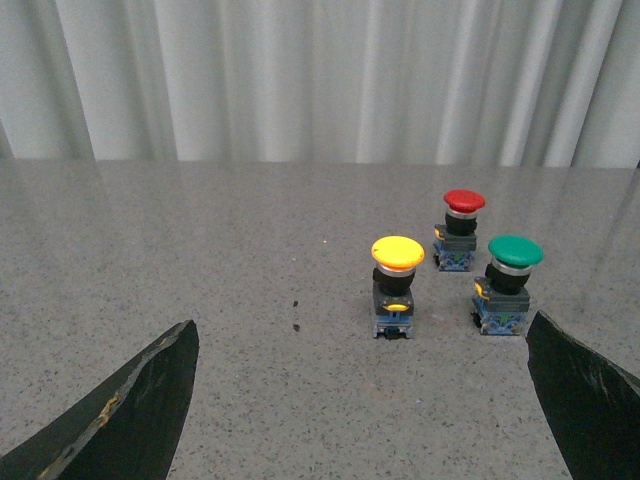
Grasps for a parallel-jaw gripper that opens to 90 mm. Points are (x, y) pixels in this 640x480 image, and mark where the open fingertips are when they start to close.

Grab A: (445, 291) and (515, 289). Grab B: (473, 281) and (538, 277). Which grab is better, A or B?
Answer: B

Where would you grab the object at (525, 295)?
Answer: [[470, 278], [542, 281]]

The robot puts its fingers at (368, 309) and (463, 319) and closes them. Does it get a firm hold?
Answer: No

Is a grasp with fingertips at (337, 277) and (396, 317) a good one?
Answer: No

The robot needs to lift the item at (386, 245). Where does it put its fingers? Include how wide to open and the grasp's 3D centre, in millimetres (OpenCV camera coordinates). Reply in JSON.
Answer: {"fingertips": [[355, 277], [432, 288]], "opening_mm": 59, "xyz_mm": [57, 29, 308]}

